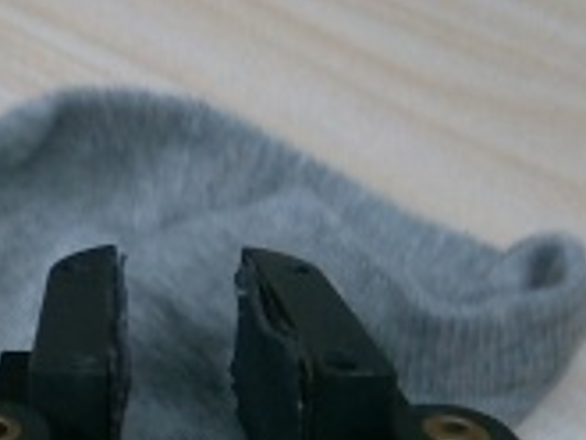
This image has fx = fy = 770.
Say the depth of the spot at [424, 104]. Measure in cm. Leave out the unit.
16.0

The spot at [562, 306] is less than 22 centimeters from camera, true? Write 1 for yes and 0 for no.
1

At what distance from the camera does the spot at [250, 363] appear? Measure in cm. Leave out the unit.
8.5

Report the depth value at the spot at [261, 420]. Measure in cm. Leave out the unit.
8.2

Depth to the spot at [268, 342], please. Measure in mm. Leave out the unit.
80

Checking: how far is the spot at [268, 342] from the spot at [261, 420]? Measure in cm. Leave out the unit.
0.9

